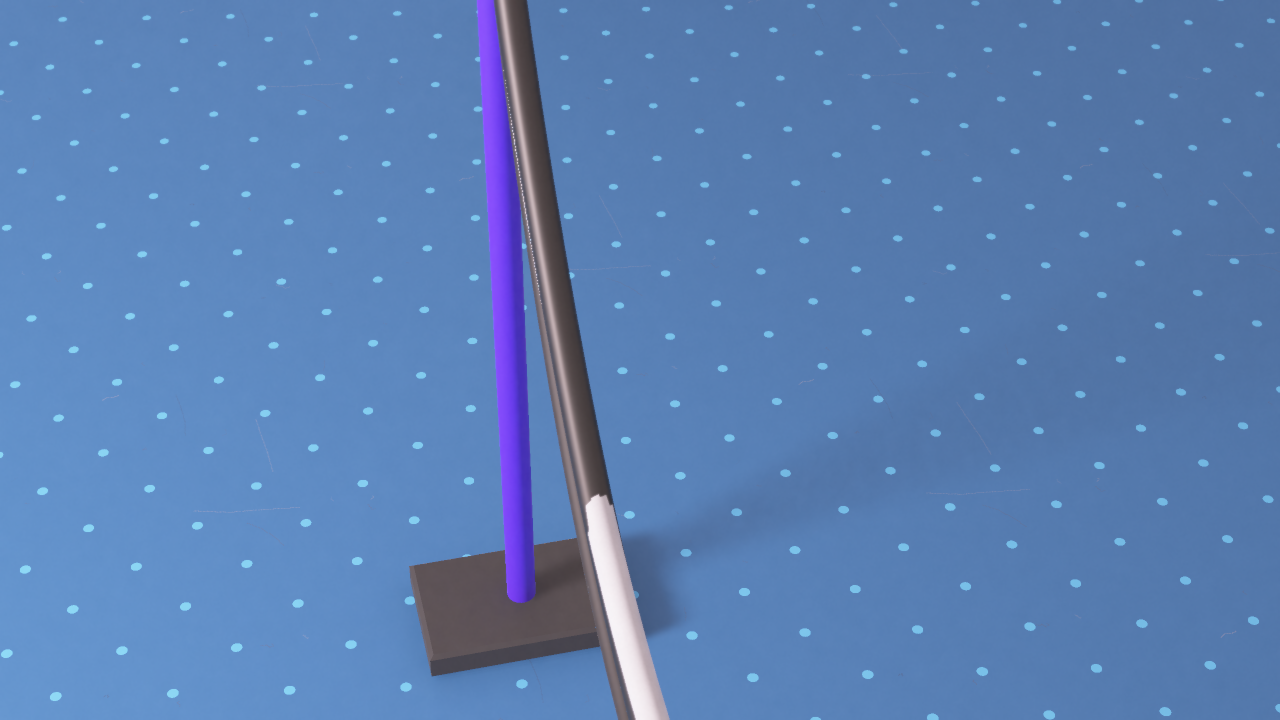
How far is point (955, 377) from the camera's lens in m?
1.23

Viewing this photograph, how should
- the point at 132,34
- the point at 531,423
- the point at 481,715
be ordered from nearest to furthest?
1. the point at 481,715
2. the point at 531,423
3. the point at 132,34

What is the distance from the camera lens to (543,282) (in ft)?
2.71

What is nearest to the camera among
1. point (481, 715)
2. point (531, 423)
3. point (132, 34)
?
point (481, 715)

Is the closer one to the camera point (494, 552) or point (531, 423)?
point (494, 552)

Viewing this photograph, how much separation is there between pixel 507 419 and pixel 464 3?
0.56m

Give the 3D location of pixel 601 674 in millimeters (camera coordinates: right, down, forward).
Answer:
(-18, 148, 1075)

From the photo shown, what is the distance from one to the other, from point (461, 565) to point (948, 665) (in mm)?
238

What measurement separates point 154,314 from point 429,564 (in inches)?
10.35

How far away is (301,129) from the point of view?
1396 mm

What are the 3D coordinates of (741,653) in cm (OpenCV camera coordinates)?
(4.8, 14.0, 108.5)

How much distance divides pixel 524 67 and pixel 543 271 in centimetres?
7.4

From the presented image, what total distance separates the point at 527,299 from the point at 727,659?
283mm

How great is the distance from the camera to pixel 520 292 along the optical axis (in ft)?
3.16

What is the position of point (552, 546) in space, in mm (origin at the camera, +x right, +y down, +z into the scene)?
(-43, 91, 1116)

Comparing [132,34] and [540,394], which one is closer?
[540,394]

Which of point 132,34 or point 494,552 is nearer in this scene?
point 494,552

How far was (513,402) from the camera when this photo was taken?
1.00 m

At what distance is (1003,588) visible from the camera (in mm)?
1117

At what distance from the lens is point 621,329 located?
1.26 metres

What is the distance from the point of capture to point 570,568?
1.10 metres

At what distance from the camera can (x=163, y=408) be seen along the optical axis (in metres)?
1.21
